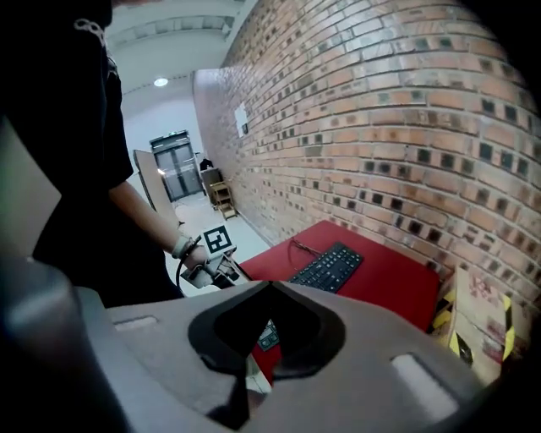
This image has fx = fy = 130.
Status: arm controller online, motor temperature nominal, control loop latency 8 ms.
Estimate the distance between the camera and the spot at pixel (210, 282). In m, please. 0.264 m
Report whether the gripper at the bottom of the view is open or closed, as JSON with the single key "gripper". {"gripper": "open"}
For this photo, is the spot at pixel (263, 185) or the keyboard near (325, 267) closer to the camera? the keyboard near (325, 267)
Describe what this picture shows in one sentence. A wrist-style camera view looks over a gripper towards a red table with a black keyboard against a brick wall, while a person in dark clothes stands on the left with a hand near a black-and-white square marker.
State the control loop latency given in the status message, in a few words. 8 ms
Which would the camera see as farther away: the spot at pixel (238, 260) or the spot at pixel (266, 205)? the spot at pixel (238, 260)
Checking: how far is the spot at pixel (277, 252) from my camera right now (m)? 0.534 m
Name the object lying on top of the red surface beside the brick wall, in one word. Keyboard
